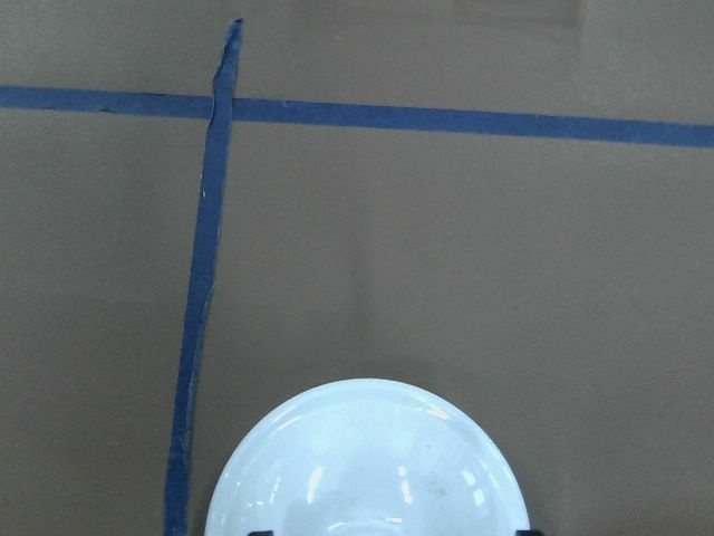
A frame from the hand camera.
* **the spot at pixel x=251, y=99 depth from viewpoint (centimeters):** 21.3
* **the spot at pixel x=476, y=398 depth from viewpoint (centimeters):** 19.8
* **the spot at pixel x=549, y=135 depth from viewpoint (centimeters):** 21.1
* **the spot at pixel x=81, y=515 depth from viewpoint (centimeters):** 19.4
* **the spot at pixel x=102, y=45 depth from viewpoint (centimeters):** 21.7
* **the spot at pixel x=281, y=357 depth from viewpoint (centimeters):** 19.9
